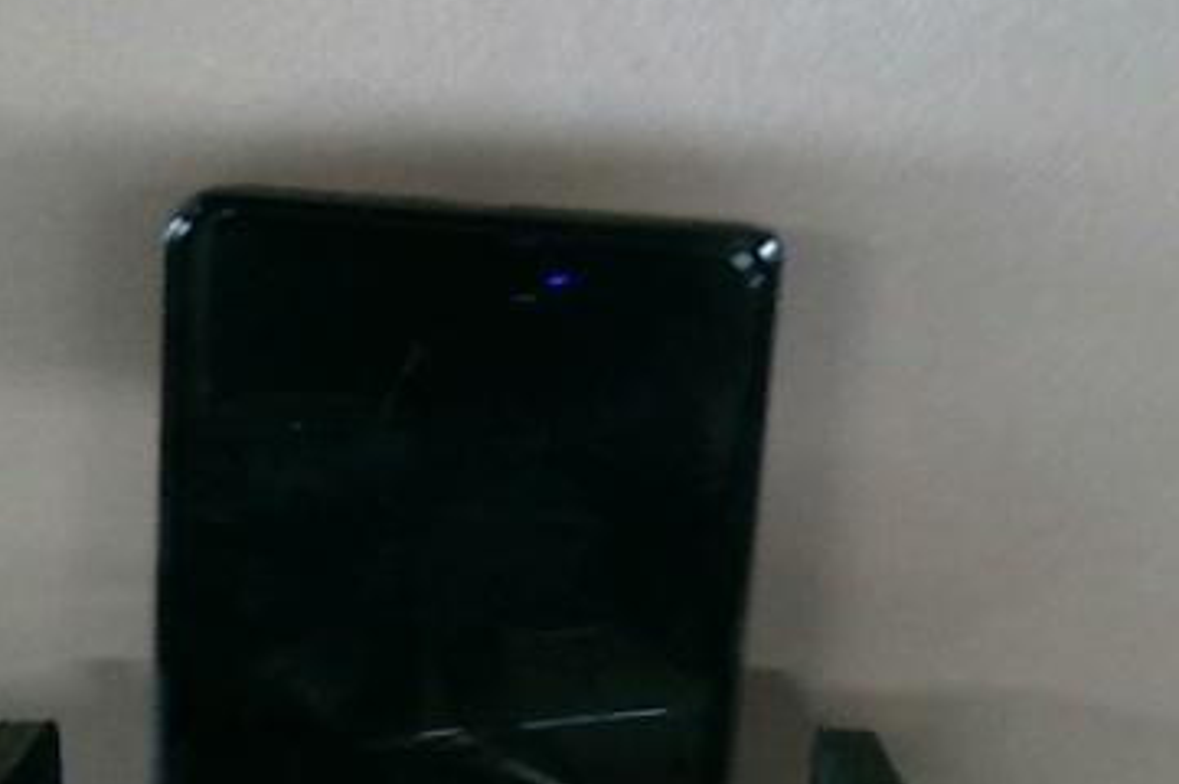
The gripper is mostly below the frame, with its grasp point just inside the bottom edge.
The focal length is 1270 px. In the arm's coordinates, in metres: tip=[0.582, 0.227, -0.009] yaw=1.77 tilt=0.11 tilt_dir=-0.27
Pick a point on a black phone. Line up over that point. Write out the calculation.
Black phone: at (462, 432)
Going straight down, the gripper lands at: (440, 754)
Error right in the image ≈ 0.006 m
Error up in the image ≈ 0.048 m
Image right, in the arm's axes = (cos(yaw), sin(yaw)) = (cos(1.77), sin(1.77)) = (-0.198, 0.980)
Image up, in the arm's axes = (-sin(yaw), cos(yaw)) = (-0.980, -0.198)
Move = error right * image right + error up * image up = 0.006 * (-0.198, 0.980) + 0.048 * (-0.980, -0.198) = (-0.048, -0.004) m
Goal = tip + move = (0.582, 0.227) + (-0.048, -0.004) = (0.534, 0.223) m
Length of the move = sqrt((-0.048)^2 + (-0.004)^2) = 0.048 m
Lined up to begin with (within 0.02 m)? 0.048 >= 0.02, so no
